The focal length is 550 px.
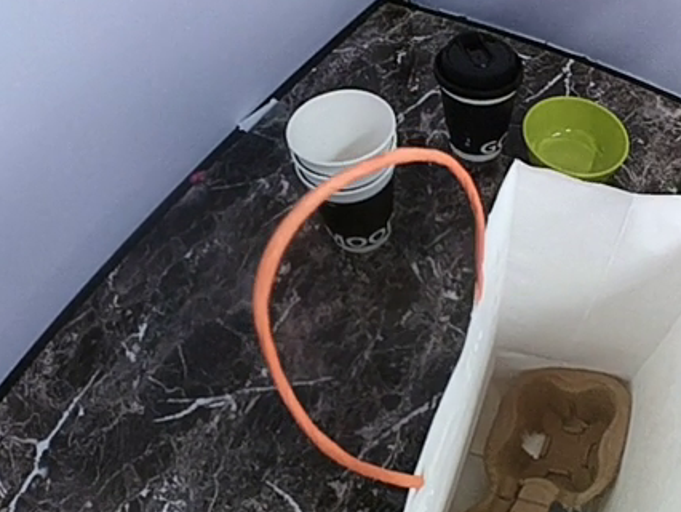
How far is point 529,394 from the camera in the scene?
0.40 m

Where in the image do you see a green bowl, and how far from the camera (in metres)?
(574, 138), 0.554 metres

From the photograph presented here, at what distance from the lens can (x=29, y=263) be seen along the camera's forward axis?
0.51m

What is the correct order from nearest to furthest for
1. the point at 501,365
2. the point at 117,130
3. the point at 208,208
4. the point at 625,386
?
the point at 625,386, the point at 501,365, the point at 117,130, the point at 208,208

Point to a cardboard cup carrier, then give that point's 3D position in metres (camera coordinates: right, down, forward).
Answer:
(539,488), at (0.140, 0.162, 0.344)

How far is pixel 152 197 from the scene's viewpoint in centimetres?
61.6

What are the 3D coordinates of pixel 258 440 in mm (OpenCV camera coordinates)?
(-70, 158, 450)

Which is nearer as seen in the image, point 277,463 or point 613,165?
point 277,463

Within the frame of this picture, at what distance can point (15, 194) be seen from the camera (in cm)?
46.2

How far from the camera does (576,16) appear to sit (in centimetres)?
67.6

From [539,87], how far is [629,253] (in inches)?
17.76

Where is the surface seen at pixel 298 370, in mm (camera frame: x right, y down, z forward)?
(-37, 102, 481)

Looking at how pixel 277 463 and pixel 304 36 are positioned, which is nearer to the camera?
pixel 277 463

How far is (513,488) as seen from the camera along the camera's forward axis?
1.194 feet

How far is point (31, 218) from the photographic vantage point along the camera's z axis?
1.602 feet

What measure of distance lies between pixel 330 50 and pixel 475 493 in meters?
0.61

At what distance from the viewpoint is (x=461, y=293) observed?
49.7cm

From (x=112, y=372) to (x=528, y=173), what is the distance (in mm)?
443

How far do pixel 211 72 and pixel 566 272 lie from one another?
0.49 m
